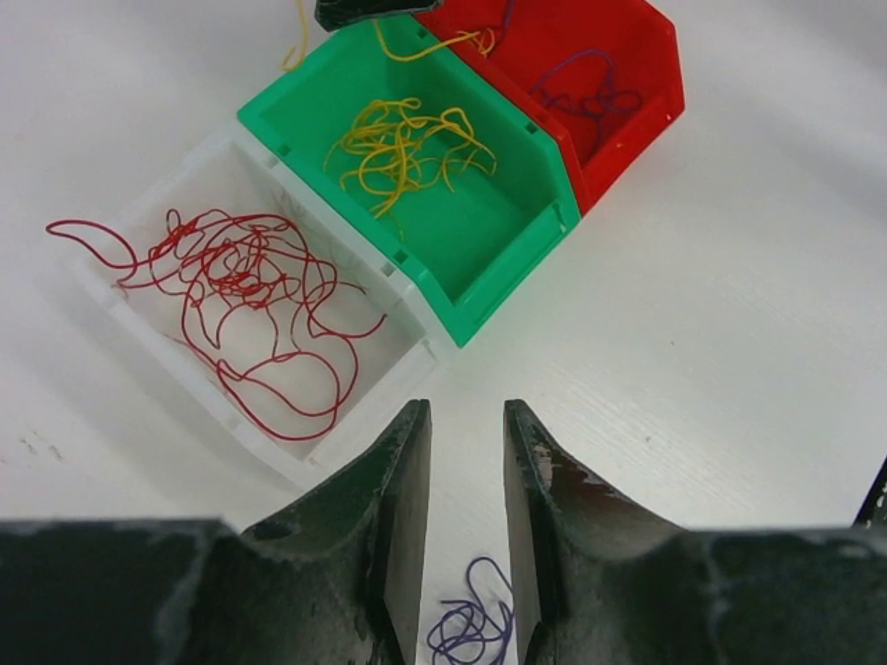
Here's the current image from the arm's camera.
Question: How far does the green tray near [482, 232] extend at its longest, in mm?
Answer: 181 millimetres

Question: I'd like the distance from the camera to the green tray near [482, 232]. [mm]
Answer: 414 millimetres

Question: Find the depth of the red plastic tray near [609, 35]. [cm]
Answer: 41.3 centimetres

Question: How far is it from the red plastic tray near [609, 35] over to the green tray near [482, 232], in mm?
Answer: 162 millimetres

